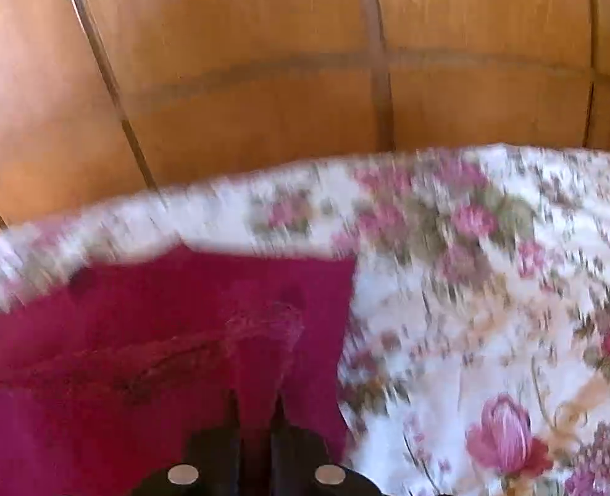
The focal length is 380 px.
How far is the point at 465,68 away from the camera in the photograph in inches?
18.00

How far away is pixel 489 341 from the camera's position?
27.7cm

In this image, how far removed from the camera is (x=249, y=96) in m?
0.494

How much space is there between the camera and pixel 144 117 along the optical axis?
51.3cm

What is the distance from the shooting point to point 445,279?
338 millimetres

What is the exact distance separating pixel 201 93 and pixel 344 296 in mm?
357

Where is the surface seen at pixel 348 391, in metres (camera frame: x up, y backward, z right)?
(-0.100, -0.256, 0.033)

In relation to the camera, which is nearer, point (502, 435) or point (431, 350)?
point (502, 435)

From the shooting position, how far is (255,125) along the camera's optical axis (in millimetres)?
525

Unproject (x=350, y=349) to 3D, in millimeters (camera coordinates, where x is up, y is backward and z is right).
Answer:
(-77, -285, 36)

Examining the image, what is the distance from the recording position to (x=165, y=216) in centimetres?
45.8

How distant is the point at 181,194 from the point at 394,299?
1.056 feet

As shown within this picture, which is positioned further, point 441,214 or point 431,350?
point 441,214

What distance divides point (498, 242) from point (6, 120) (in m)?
0.756

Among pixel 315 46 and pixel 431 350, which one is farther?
pixel 315 46

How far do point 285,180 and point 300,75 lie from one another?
14.7cm

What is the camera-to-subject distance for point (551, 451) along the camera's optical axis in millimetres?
194

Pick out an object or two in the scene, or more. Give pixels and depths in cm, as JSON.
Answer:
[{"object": "floral bedspread", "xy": [528, 328], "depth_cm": 28.2}]
